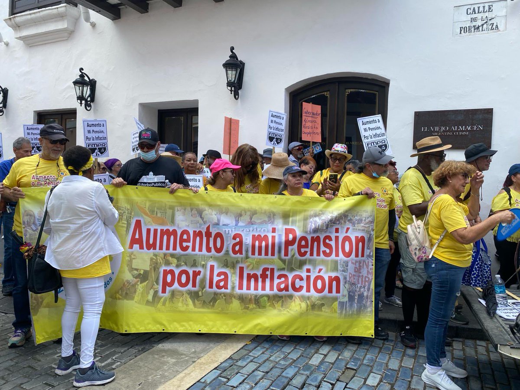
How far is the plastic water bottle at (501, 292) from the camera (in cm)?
395.5
